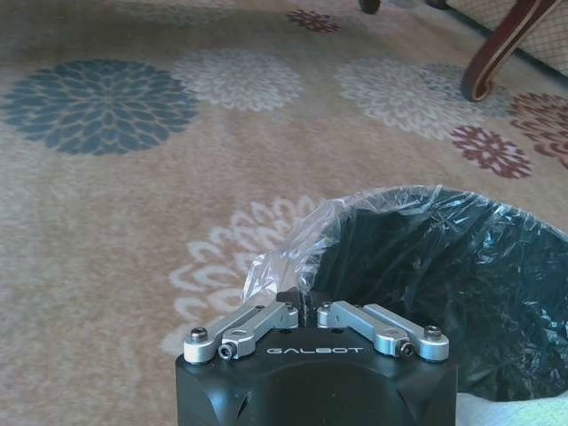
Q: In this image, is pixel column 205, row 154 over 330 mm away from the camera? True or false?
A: True
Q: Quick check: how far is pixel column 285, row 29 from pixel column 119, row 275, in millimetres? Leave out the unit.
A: 1033
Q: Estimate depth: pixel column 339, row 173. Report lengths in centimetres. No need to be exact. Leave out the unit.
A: 72
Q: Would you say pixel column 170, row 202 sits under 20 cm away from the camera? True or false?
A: False
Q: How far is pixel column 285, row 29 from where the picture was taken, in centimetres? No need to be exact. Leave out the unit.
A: 119
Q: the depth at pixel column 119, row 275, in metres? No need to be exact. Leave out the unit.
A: 0.48
